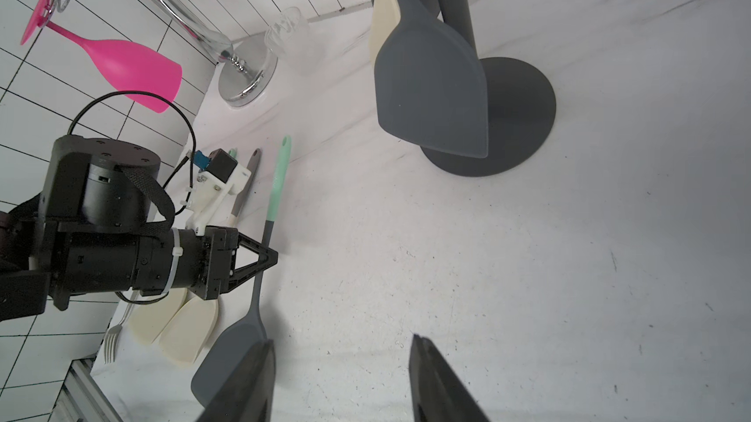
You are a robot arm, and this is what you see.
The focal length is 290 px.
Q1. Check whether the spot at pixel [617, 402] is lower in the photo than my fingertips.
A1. yes

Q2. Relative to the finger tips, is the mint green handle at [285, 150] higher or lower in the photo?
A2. higher

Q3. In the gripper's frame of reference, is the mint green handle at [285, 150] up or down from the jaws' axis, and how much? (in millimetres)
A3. 75 down

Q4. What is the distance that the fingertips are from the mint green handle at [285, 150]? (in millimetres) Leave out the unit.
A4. 409

